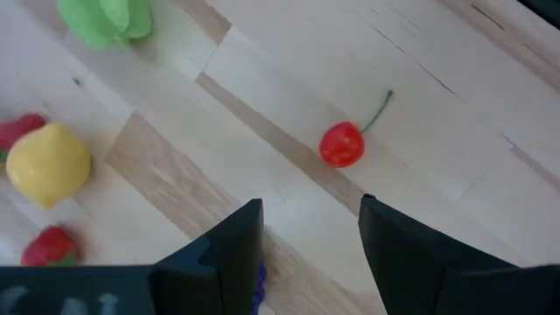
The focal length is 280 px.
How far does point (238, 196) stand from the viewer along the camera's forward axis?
19.1 centimetres

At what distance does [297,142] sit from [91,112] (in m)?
0.15

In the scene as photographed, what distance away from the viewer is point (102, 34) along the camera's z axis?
16.3 cm

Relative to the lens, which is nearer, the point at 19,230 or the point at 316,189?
the point at 316,189

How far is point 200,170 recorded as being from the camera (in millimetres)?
194

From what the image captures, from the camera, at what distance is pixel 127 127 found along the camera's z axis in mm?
202

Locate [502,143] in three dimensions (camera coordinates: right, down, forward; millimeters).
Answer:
(121, -10, 155)

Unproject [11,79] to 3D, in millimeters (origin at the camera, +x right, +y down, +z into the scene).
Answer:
(-210, -63, 217)

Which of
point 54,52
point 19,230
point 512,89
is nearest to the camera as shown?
point 512,89

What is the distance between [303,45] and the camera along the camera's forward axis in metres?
0.17

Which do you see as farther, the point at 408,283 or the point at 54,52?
the point at 54,52

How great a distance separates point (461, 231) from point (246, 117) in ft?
0.48

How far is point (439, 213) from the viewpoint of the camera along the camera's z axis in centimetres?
16.6

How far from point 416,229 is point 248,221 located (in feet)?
0.15

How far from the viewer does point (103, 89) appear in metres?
0.20

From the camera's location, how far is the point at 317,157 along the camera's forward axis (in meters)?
0.18

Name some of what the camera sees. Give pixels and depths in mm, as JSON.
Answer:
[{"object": "red cherry", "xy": [340, 143], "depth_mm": 153}, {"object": "yellow lemon", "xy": [48, 162], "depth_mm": 177}]

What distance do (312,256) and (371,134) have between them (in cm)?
8.7
